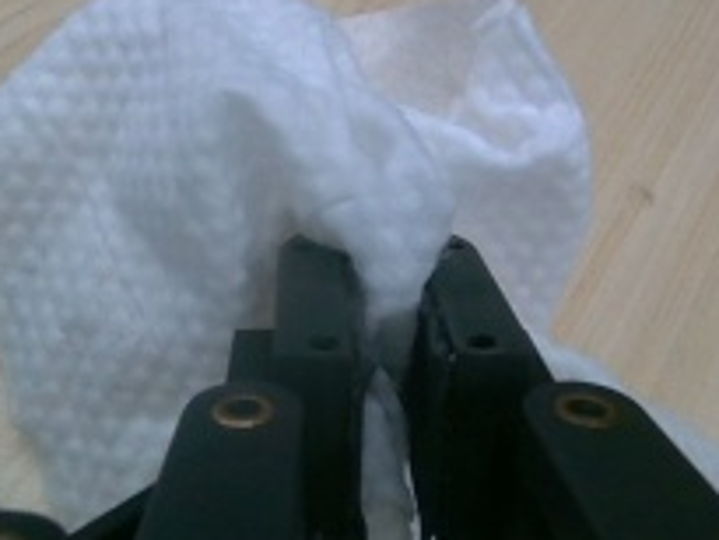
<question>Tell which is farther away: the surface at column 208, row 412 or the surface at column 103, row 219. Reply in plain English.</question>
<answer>Comparing how far the surface at column 208, row 412 and the surface at column 103, row 219 are from the camera, the farther is the surface at column 103, row 219.</answer>
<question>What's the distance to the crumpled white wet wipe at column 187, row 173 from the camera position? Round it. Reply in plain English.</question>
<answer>The camera sees the crumpled white wet wipe at column 187, row 173 at a depth of 0.09 metres.</answer>
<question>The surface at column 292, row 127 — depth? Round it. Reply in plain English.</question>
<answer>The camera is separated from the surface at column 292, row 127 by 0.08 metres.</answer>
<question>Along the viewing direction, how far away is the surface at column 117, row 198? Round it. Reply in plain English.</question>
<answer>The surface at column 117, row 198 lies at roughly 0.09 metres from the camera.</answer>
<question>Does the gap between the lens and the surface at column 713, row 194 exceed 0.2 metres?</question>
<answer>no</answer>
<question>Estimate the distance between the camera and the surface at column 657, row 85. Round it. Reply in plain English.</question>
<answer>Seen from the camera, the surface at column 657, row 85 lies at a depth of 0.18 metres.</answer>
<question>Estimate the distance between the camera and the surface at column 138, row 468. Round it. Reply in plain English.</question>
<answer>Relative to the camera, the surface at column 138, row 468 sits at a depth of 0.09 metres.</answer>
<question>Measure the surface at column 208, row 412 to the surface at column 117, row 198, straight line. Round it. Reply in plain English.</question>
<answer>Between the surface at column 208, row 412 and the surface at column 117, row 198, the distance is 0.04 metres.</answer>
